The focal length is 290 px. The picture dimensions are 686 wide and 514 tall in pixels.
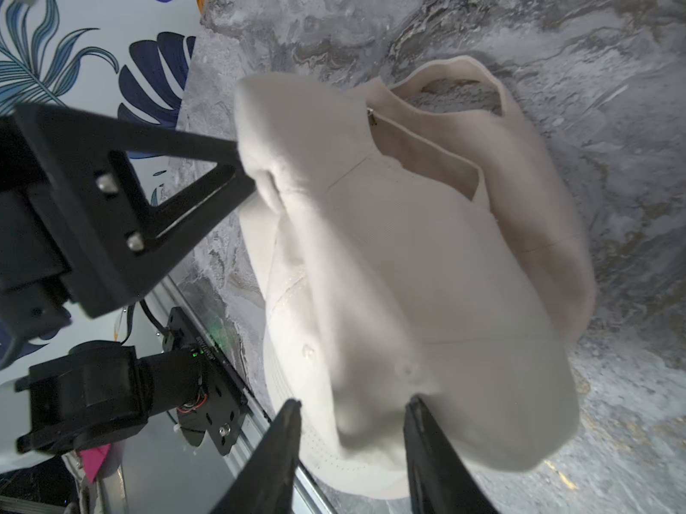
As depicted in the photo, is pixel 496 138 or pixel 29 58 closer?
pixel 496 138

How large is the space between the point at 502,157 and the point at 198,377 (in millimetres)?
381

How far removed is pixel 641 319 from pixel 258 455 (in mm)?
180

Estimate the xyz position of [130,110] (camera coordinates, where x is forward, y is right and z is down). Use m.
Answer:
(0.458, -0.329, -0.213)

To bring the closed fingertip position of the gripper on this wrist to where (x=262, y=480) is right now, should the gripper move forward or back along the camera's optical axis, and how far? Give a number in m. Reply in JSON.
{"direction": "back", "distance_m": 0.032}

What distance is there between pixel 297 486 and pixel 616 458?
9.71 inches

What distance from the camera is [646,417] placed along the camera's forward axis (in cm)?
13.4

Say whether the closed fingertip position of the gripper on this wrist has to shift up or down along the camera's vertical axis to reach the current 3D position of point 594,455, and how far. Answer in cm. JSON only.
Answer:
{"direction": "down", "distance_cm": 4.7}

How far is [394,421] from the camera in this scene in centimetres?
9.5

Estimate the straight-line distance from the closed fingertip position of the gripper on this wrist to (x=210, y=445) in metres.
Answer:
0.358

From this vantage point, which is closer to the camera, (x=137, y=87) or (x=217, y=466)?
(x=217, y=466)

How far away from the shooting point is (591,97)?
14.9 centimetres

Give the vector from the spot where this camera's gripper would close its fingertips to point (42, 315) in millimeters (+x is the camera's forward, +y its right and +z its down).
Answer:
(15, -116, -29)

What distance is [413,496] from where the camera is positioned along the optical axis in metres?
0.085

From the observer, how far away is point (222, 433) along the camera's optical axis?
0.332 metres

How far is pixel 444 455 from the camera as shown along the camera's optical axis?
0.069 meters

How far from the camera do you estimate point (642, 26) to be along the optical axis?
0.137 meters

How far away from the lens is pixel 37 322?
111mm

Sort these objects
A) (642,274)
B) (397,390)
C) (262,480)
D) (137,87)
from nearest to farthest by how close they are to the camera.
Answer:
(262,480)
(397,390)
(642,274)
(137,87)

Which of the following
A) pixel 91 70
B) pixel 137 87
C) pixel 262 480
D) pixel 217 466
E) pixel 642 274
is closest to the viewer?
pixel 262 480

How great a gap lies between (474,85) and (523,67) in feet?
0.092

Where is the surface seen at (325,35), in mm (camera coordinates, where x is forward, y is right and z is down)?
(269, -16, -195)

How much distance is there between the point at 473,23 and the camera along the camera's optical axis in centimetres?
18.7

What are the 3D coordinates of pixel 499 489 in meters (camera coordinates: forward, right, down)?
(0.172, 0.095, 0.131)

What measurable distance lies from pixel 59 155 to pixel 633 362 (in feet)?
0.839

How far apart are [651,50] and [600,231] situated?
86 millimetres

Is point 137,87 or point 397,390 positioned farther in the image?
point 137,87
